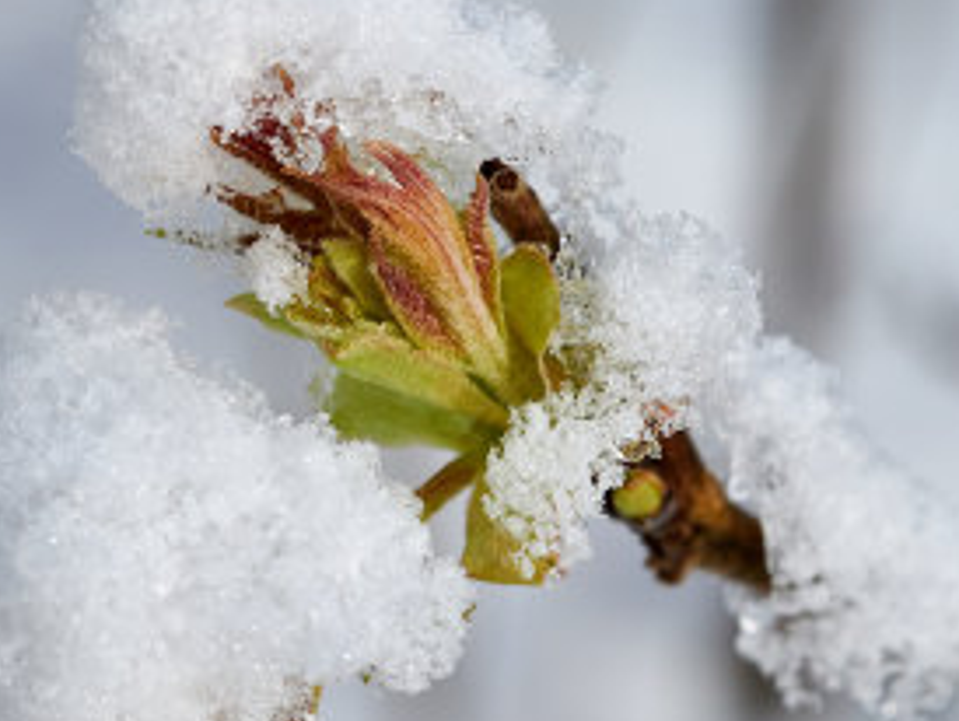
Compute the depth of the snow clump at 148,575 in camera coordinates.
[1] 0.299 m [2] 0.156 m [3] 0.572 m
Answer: 2
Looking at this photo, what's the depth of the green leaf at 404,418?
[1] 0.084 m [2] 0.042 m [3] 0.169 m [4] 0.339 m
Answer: 3
